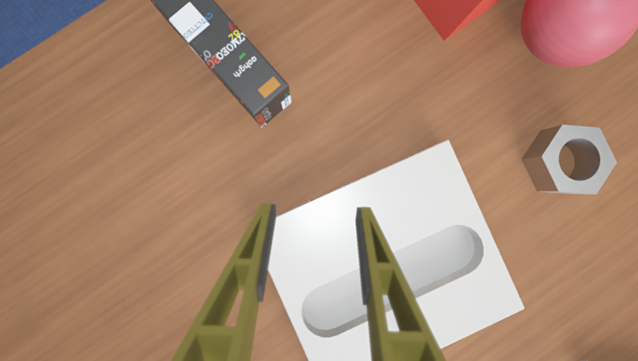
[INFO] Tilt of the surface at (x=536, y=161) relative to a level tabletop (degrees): 90
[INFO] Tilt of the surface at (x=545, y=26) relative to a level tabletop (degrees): 75
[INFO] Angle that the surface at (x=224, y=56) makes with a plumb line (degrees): 90
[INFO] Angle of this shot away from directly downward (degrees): 3
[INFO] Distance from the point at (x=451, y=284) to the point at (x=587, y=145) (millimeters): 115
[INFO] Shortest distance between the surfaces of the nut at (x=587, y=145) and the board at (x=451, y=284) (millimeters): 43
